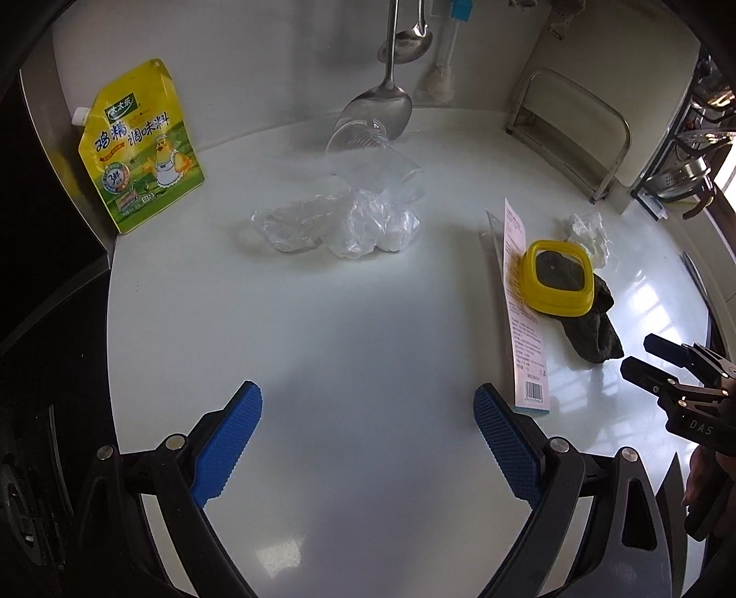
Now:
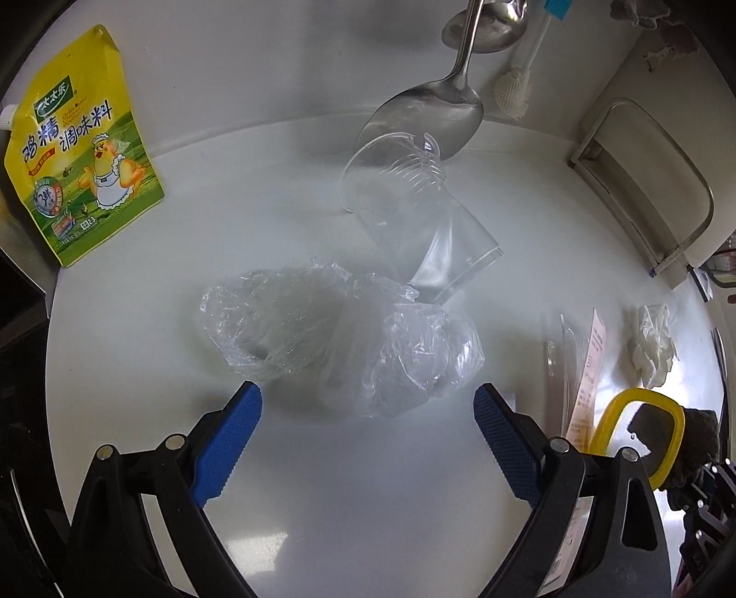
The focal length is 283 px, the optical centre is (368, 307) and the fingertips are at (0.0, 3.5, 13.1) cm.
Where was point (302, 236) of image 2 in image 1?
[307, 188]
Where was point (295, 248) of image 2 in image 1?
[302, 194]
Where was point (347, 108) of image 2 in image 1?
[325, 113]
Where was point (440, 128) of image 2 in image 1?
[385, 116]
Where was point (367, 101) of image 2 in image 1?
[337, 107]
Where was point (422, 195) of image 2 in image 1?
[377, 155]
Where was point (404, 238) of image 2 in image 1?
[368, 179]
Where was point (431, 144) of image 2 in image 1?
[377, 124]
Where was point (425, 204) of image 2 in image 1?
[380, 159]
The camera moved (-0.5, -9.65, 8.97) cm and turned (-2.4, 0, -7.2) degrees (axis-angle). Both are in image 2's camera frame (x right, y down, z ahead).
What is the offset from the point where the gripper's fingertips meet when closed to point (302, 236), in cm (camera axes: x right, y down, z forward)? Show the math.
Same point in image 1: (307, 188)
Lens distortion: too large to triangulate
Depth by eye ~ 18.1 cm
Right of the camera ~ -4.4 cm
Down from the camera ~ -4.8 cm
From the fingertips = (right, down, depth) - fingertips = (-4.4, -4.8, 18.1) - (0.0, 3.5, 13.1) = (-4.4, -8.3, 5.0) cm
Between the fingers? no
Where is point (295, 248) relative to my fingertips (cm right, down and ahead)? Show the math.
Same point in image 1: (302, 194)
Lens distortion: too large to triangulate
Depth by eye ~ 17.6 cm
Right of the camera ~ -4.8 cm
Down from the camera ~ -3.9 cm
From the fingertips = (right, down, depth) - fingertips = (-4.8, -3.9, 17.6) - (0.0, 3.5, 13.1) = (-4.8, -7.4, 4.5) cm
Between the fingers? no
